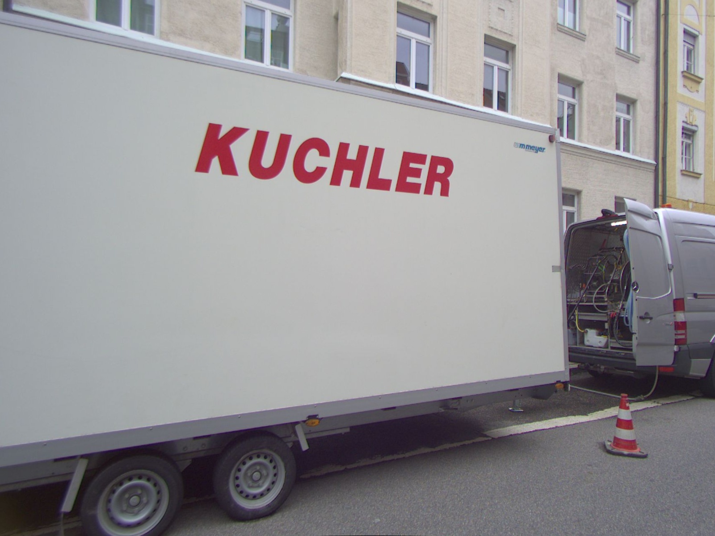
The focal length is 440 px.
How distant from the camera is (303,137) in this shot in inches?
121

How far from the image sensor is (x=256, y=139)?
2.95 meters

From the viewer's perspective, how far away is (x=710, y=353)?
597 cm

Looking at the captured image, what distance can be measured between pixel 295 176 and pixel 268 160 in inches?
7.9

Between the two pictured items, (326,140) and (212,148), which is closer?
(212,148)

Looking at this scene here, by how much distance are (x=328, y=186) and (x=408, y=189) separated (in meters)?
0.66

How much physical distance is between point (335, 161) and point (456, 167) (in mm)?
1076

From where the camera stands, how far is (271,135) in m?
2.98

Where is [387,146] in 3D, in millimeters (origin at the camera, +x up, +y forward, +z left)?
(888, 3351, -228)

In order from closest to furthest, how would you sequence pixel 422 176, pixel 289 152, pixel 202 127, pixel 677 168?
pixel 202 127, pixel 289 152, pixel 422 176, pixel 677 168

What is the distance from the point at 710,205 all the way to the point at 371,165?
69.5 feet

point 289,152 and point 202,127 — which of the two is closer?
point 202,127

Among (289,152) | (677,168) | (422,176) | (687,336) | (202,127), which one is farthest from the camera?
(677,168)

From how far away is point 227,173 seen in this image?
2837 mm

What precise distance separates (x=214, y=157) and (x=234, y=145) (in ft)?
0.51

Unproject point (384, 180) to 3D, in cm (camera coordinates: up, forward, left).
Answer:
(64, 333, -20)

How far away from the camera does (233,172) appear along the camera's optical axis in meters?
2.86

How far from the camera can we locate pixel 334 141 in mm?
3161

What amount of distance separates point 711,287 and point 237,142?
6.64 m

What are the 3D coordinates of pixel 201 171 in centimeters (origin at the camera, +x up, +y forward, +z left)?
(57, 276, 96)

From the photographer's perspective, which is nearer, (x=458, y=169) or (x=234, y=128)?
(x=234, y=128)

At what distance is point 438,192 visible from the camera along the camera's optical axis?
352 centimetres

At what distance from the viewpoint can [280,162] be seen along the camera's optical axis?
117 inches
